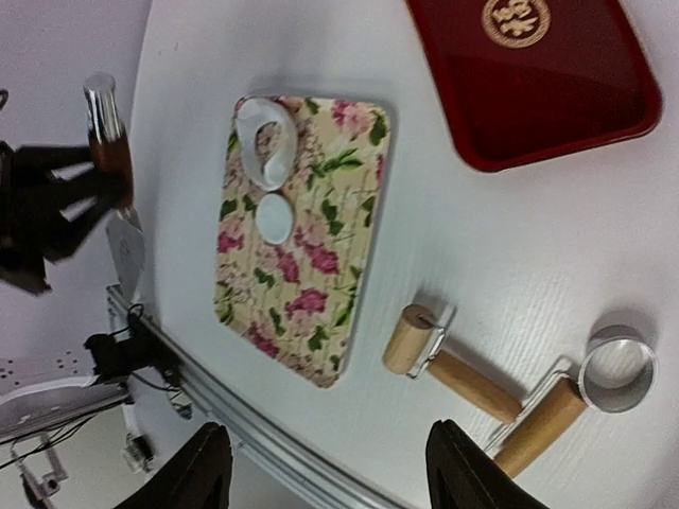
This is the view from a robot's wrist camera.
the wooden rolling pin at (562, 405) left or right of hand: Right
the floral board at (289, 296) left or right of hand: Left
camera range to the floral board at (289, 296): 40.7 centimetres
the wooden rolling pin at (562, 405) offset from fingertips along pointing direction: 8.7 centimetres
